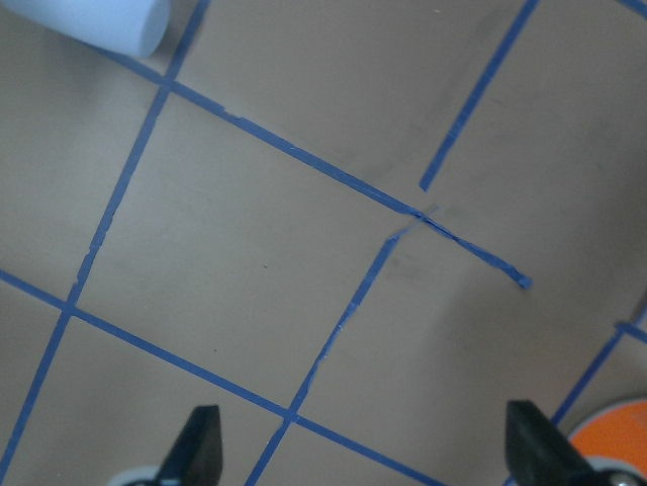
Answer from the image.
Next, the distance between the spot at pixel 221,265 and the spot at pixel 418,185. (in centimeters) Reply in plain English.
The spot at pixel 221,265 and the spot at pixel 418,185 sit about 19.9 centimeters from each other.
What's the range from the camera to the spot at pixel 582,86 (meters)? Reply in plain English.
In camera coordinates, the spot at pixel 582,86 has a depth of 0.406 meters.
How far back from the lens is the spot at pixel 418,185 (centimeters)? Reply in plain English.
In this image, the depth of the spot at pixel 418,185 is roughly 42.8 centimeters.
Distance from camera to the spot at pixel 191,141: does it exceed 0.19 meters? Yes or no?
Yes
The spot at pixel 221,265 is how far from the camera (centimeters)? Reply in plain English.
The z-distance from the camera to the spot at pixel 221,265 is 45.0 centimeters.
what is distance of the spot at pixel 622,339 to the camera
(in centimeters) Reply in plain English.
In this image, the depth of the spot at pixel 622,339 is roughly 45.2 centimeters.
